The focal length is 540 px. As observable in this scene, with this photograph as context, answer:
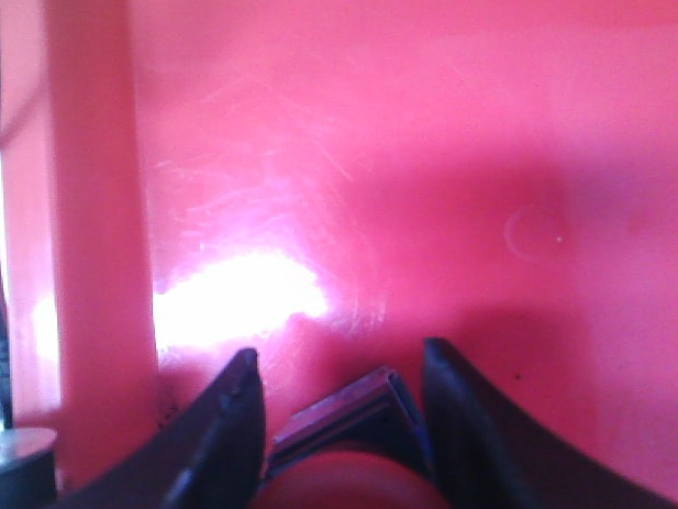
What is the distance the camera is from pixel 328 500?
0.080 meters

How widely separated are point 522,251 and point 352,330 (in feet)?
0.180

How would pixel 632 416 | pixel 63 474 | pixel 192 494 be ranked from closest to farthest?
pixel 192 494 < pixel 63 474 < pixel 632 416

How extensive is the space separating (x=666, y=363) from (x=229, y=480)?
0.132m

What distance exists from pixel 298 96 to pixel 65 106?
0.064 metres

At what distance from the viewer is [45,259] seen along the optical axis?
13.6 centimetres

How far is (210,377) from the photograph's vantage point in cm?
16.2

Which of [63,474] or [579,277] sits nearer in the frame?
[63,474]

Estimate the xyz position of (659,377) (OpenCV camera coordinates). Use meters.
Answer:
(0.091, 0.035, 0.157)

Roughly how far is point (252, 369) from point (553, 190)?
0.345 ft

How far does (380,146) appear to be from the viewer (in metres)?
0.161

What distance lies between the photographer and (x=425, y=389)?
11.3 centimetres

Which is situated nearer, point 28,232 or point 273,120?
point 28,232

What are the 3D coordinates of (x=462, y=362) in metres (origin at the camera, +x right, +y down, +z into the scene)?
(0.023, 0.020, 0.103)

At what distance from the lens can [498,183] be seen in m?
0.160

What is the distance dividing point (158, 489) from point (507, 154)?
0.131 meters

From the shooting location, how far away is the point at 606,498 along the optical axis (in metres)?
0.063

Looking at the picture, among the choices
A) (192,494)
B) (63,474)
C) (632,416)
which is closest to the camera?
(192,494)

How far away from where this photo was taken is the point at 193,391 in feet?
0.531

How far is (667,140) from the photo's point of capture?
0.519ft

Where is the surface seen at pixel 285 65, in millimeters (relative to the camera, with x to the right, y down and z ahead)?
(-16, -57, 163)

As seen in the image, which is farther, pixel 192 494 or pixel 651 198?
pixel 651 198

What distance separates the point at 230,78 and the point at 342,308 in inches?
3.05
